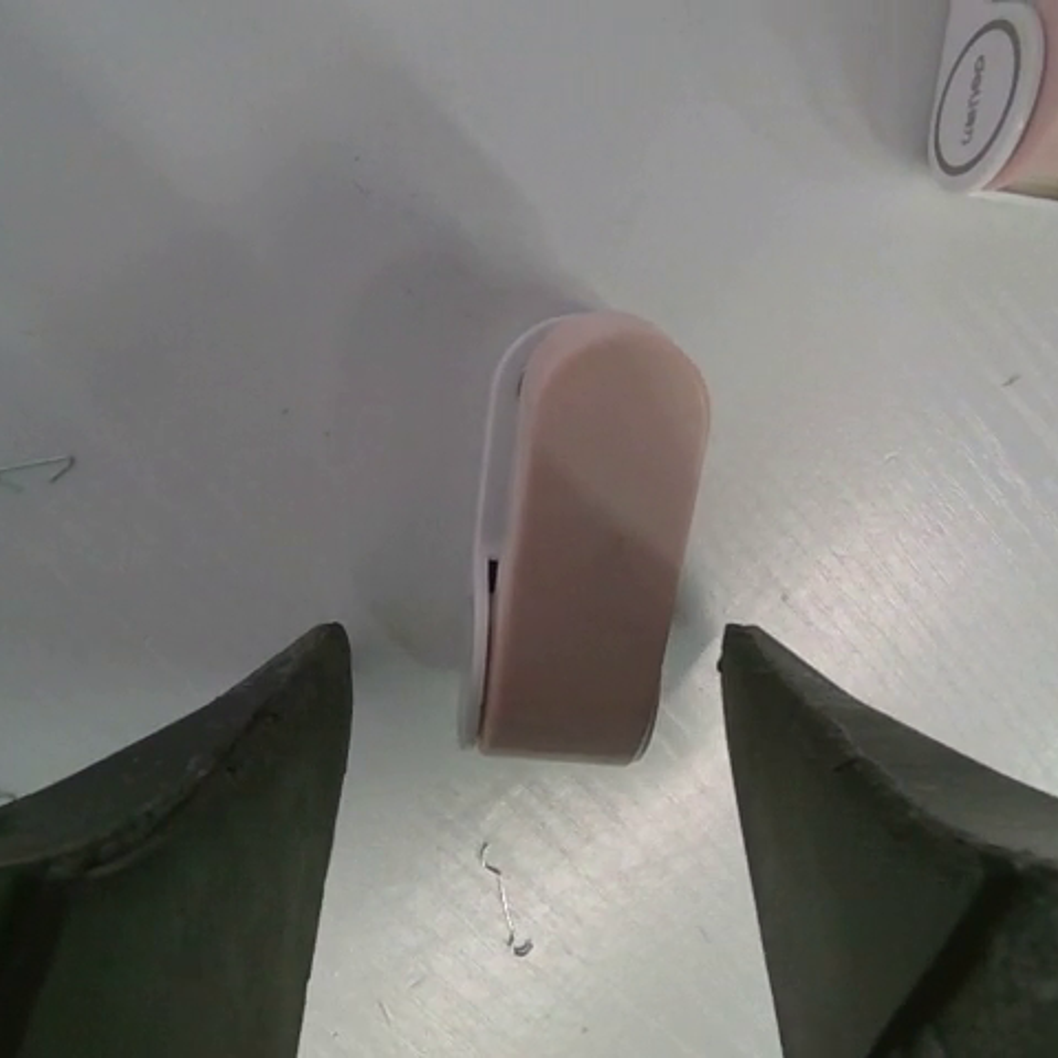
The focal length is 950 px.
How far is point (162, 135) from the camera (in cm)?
13.7
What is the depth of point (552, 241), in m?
0.146
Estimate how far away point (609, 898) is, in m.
0.166
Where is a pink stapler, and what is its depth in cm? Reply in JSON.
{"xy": [598, 428], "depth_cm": 11.2}
